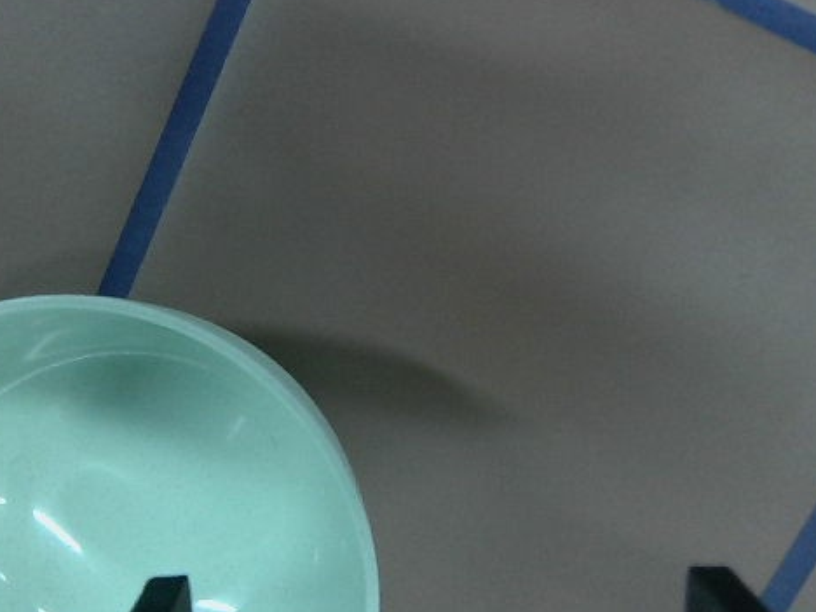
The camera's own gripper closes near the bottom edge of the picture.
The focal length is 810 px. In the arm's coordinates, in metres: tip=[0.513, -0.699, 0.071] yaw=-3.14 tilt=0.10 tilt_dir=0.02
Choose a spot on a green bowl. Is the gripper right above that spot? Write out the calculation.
Green bowl: pixel (49, 452)
Going straight down, the gripper lands at: (442, 459)
Gap right in the image ≈ -0.122 m
Gap up in the image ≈ 0.001 m
Image right, in the arm's axes = (cos(yaw), sin(yaw)) = (cos(-3.14), sin(-3.14)) = (-1.000, -0.002)
Image up, in the arm's axes = (-sin(yaw), cos(yaw)) = (0.002, -1.000)
Move = gap right × image right + gap up × image up = -0.122 × (-1.000, -0.002) + 0.001 × (0.002, -1.000) = (0.122, -0.001) m
New position = tip + move = (0.513, -0.699) + (0.122, -0.001) = (0.635, -0.700) m
Length of the move = √(0.122² + (-0.001)²) = 0.122 m
Lined up (within 0.02 m)? 0.122 ≥ 0.02, so no
